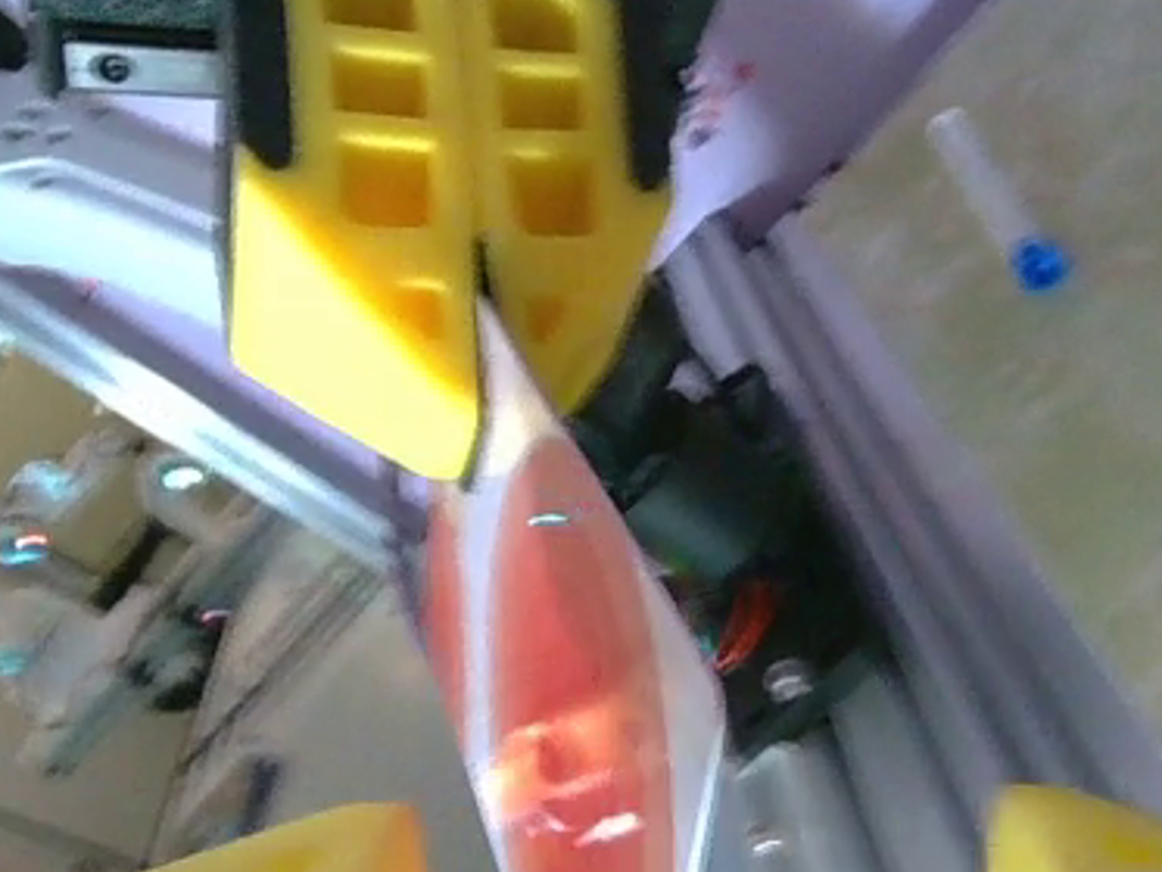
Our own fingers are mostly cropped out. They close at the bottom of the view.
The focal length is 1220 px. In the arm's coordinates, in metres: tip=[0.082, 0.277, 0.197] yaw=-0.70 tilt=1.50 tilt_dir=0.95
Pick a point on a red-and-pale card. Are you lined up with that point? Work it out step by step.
Red-and-pale card: pixel (574, 680)
Where the gripper would land, going straight down: (707, 854)
Error right in the picture: about -0.007 m
Error up in the picture: about 0.018 m
Picture right, in the arm's axes = (cos(yaw), sin(yaw)) = (cos(-0.70), sin(-0.70)) = (0.765, -0.644)
Picture up, in the arm's axes = (-sin(yaw), cos(yaw)) = (0.644, 0.765)
Move = error right * picture right + error up * picture up = -0.007 * (0.765, -0.644) + 0.018 * (0.644, 0.765) = (0.006, 0.018) m
Goal = tip + move = (0.082, 0.277) + (0.006, 0.018) = (0.088, 0.295) m
Distance to move = sqrt(0.006^2 + 0.018^2) = 0.019 m
Lined up (within 0.02 m)? 0.019 < 0.02, so yes
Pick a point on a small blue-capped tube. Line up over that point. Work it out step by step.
Small blue-capped tube: pixel (1038, 266)
Where the gripper would land, going straight down: (707, 854)
Error right in the picture: about 0.007 m
Error up in the picture: about 0.335 m
Picture right, in the arm's axes = (cos(yaw), sin(yaw)) = (cos(-0.70), sin(-0.70)) = (0.765, -0.644)
Picture up, in the arm's axes = (-sin(yaw), cos(yaw)) = (0.644, 0.765)
Move = error right * picture right + error up * picture up = 0.007 * (0.765, -0.644) + 0.335 * (0.644, 0.765) = (0.221, 0.252) m
Goal = tip + move = (0.082, 0.277) + (0.221, 0.252) = (0.303, 0.529) m
Distance to move = sqrt(0.221^2 + 0.252^2) = 0.335 m
Lined up before moving (within 0.02 m)? 0.335 >= 0.02, so no
